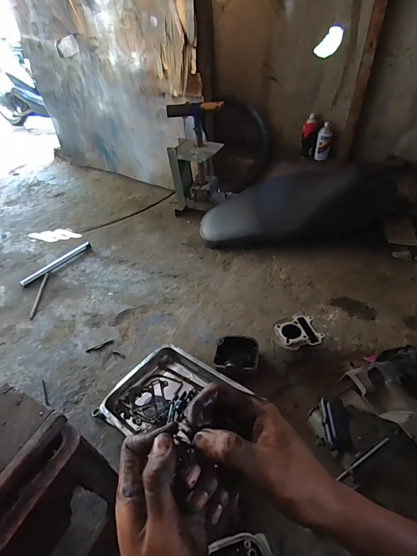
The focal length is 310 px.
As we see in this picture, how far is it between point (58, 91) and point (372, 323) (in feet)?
6.610

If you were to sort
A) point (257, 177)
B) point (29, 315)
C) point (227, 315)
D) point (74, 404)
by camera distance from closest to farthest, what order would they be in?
point (74, 404) → point (227, 315) → point (29, 315) → point (257, 177)

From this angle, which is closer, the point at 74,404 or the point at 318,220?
the point at 74,404

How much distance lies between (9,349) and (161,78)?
4.058 ft

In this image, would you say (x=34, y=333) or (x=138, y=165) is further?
(x=138, y=165)

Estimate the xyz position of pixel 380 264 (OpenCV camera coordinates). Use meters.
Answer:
(0.616, -0.048, 1.116)

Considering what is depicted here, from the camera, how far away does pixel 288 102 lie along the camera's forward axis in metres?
1.421

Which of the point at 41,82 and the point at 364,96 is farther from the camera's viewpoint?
the point at 41,82

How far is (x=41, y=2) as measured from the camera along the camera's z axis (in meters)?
1.484

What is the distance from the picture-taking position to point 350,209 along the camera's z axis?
1.166 metres

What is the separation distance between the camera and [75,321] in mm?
1134

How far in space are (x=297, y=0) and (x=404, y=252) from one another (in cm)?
102.7

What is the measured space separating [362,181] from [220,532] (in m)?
1.129

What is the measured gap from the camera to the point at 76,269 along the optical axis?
1.360 m

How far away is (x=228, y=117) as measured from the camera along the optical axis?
1473mm

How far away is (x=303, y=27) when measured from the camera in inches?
48.06

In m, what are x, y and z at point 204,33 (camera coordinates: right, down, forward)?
(-0.015, -0.900, 1.146)

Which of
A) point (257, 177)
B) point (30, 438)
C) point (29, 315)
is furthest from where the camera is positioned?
point (257, 177)

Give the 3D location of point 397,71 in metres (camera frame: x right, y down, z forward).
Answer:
(0.705, -0.773, 1.166)

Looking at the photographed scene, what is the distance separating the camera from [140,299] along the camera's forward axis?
1.194 metres

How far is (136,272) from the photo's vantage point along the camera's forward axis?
1.300m

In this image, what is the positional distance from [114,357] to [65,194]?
4.289 ft

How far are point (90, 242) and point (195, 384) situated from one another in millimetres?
942
